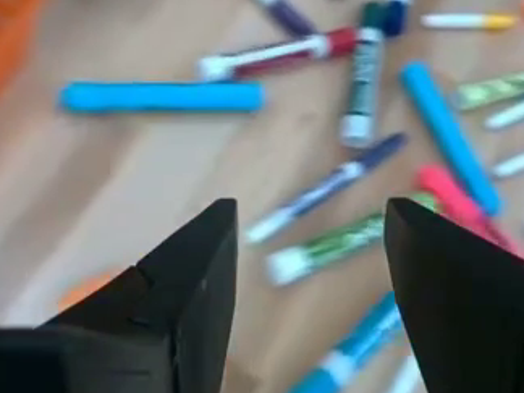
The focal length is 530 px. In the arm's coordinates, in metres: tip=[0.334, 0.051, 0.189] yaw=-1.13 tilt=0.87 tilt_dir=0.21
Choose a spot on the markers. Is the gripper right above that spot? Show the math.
Markers: at (364, 81)
Spot straight below the gripper: (193, 341)
Error right in the picture: about 0.106 m
Error up in the picture: about 0.170 m
Picture right, in the arm's axes = (cos(yaw), sin(yaw)) = (cos(-1.13), sin(-1.13)) = (0.427, -0.904)
Picture up, in the arm's axes = (-sin(yaw), cos(yaw)) = (0.904, 0.427)
Move = error right * picture right + error up * picture up = 0.106 * (0.427, -0.904) + 0.170 * (0.904, 0.427) = (0.199, -0.023) m
Goal = tip + move = (0.334, 0.051) + (0.199, -0.023) = (0.533, 0.028) m
Distance to move = sqrt(0.199^2 + (-0.023)^2) = 0.200 m
Lined up (within 0.02 m)? 0.200 >= 0.02, so no
